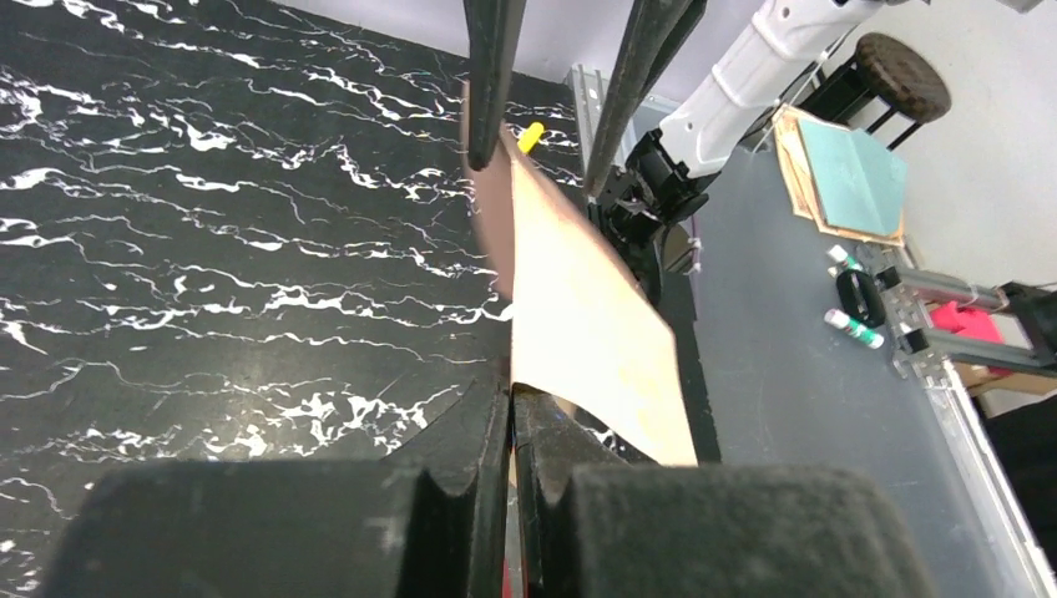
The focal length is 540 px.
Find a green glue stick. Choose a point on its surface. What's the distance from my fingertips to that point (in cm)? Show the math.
Where the fingertips would meet: pixel (510, 368), depth ≈ 14.9 cm
Green glue stick: pixel (838, 318), depth ≈ 72.5 cm
Forward = object depth - fingertip depth = 72.5 - 14.9 = 57.6 cm
Right of the fingertips ≈ 43.6 cm
Down from the fingertips ≈ 0.1 cm
Straight-line distance = √(forward² + right² + down²) = √(57.6² + 43.6² + 0.1²) = 72.2 cm
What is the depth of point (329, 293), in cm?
48.9
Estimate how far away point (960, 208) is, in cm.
197.3
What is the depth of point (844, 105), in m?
1.784
